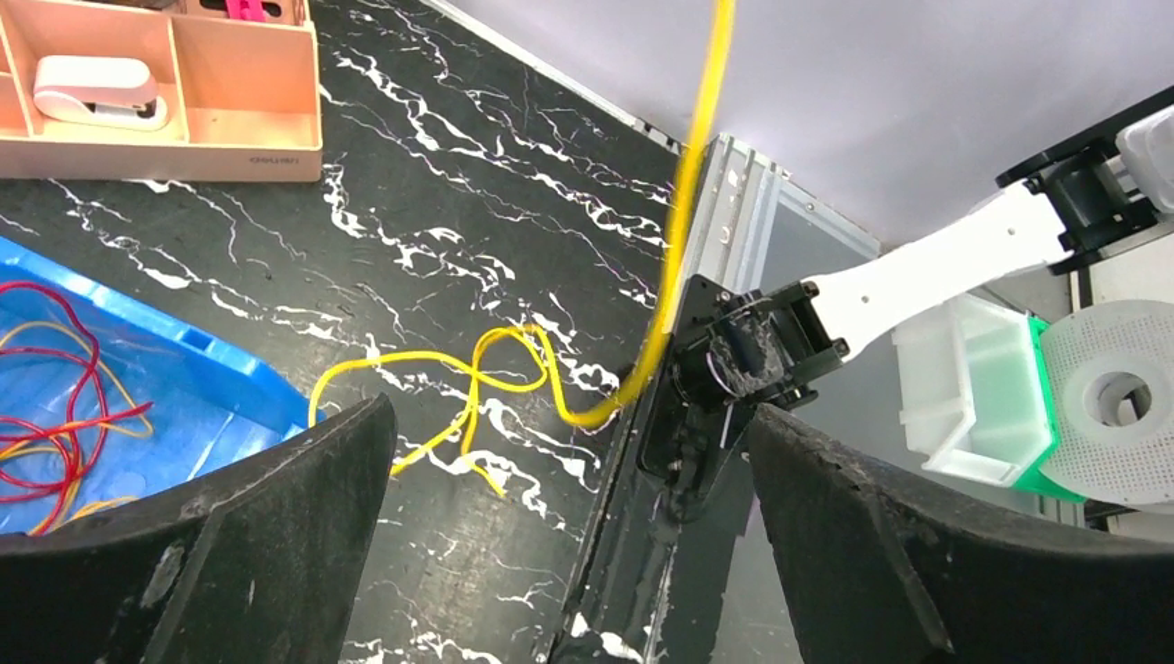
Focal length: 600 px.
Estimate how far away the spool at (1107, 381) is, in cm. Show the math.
Actual size ≈ 19.6 cm
Edges: (1107, 303), (1107, 501)
Apparent size = 501 - 303 = 198 px
Depth = focal length · actual size / apparent size = 600 · 19.6 / 198 = 59.4 cm
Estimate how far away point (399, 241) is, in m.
0.471
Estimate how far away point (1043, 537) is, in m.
0.065
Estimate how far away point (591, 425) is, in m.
0.485
